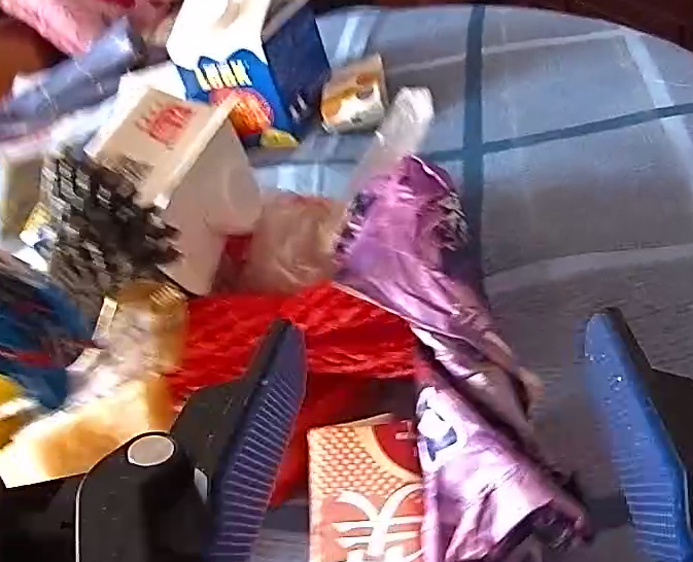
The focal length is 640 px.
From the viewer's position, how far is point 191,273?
0.774 feet

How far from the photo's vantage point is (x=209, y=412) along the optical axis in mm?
94

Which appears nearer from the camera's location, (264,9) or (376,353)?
(376,353)

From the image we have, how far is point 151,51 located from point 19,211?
85.7cm

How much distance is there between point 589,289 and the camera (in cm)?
22.4

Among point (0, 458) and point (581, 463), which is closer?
point (581, 463)

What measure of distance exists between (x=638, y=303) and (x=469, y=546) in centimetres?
11.6

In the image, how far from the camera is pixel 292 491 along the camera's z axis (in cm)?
20.5

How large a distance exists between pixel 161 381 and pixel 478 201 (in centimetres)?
16.4

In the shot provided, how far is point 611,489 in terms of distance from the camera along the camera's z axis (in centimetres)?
16.7

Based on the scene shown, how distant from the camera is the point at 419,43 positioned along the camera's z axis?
0.423 m

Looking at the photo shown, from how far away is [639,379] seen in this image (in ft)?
0.302

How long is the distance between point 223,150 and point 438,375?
0.131 m

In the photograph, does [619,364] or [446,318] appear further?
[446,318]

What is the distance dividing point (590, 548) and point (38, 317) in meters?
0.150

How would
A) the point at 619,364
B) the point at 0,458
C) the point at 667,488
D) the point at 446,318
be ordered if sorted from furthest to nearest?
the point at 0,458
the point at 446,318
the point at 619,364
the point at 667,488

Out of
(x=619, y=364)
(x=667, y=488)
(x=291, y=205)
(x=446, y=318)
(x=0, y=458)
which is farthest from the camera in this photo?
(x=291, y=205)

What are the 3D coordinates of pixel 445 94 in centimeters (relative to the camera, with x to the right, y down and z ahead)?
(5.9, -11.3, 37.0)

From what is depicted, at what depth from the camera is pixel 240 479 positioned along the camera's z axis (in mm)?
86

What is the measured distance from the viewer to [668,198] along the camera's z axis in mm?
241

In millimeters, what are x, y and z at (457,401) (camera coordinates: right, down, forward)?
(27, 31, 155)

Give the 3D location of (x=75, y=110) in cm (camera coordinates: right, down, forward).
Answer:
(-49.6, -28.4, 104.7)

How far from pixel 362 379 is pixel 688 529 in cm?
15.9
